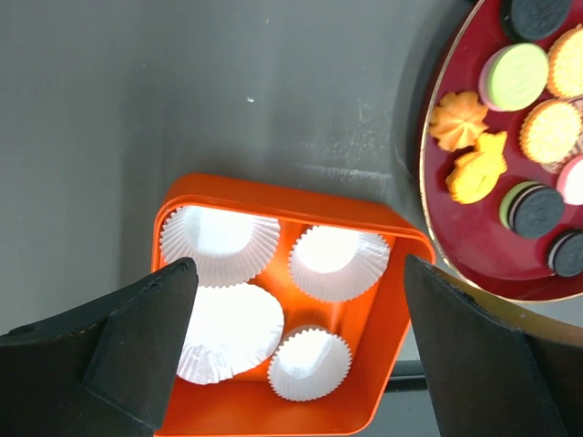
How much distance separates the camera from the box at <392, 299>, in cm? Roughly 28.7 cm from the viewpoint.
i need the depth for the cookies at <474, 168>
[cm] I'd say 26.6 cm.
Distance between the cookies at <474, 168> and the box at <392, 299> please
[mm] Roughly 120 mm.
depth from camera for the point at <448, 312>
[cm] About 10.2 cm from the camera.
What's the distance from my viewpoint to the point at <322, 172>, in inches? Its depth is about 10.5 in.
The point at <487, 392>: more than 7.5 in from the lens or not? no
